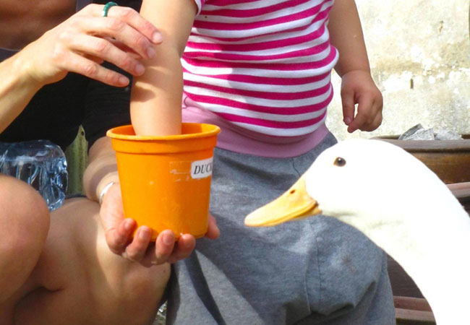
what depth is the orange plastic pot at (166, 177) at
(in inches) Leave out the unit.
54.1
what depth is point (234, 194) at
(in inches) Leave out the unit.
63.7
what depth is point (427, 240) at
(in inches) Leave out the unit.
51.1
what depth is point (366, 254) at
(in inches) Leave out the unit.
65.7
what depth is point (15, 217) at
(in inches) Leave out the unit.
59.5
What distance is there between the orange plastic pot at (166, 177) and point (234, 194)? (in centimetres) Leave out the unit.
25.8
